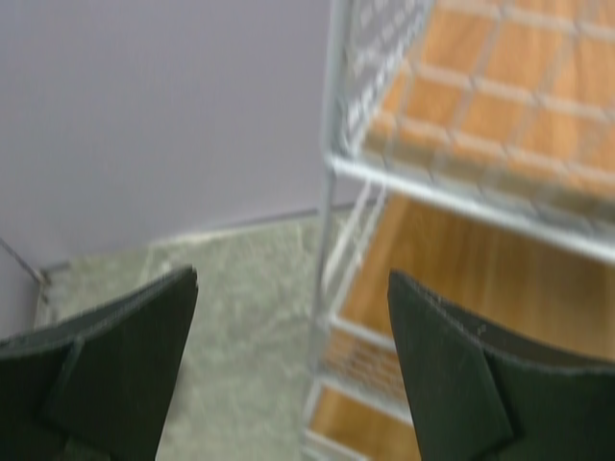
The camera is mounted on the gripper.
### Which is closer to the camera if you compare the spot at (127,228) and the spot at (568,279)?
the spot at (568,279)

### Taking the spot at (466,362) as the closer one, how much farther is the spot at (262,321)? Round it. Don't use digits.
forty-three centimetres

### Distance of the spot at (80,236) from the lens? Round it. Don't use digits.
fifty-two centimetres

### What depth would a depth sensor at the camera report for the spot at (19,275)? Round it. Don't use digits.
fifty centimetres

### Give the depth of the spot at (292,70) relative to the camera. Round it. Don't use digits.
forty-two centimetres

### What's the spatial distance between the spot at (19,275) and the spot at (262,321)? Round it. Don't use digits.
thirty-four centimetres

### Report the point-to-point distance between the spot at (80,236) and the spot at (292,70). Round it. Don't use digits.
thirty-seven centimetres

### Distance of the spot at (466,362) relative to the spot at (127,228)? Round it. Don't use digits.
fifty-four centimetres

